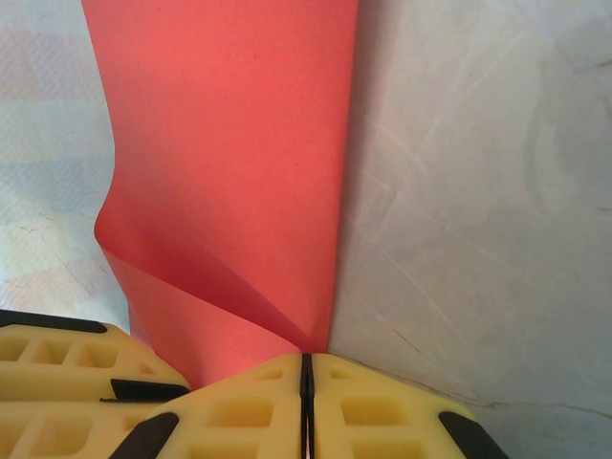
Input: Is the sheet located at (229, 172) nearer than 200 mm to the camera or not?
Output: Yes.
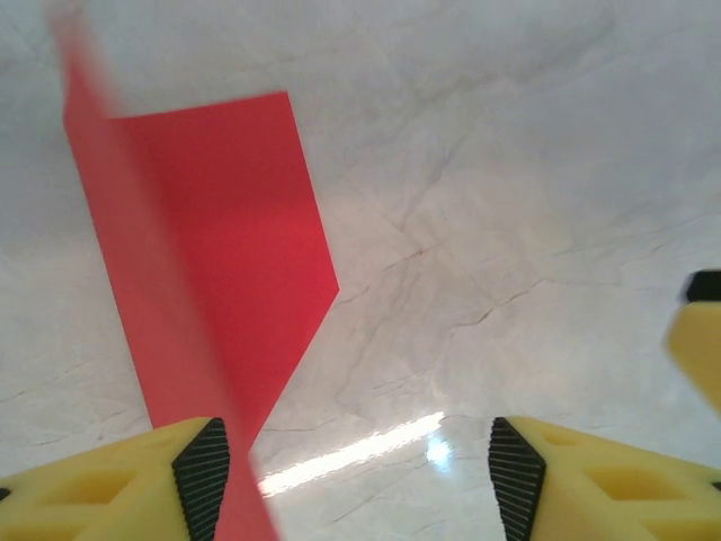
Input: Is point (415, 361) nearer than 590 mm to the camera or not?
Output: Yes.
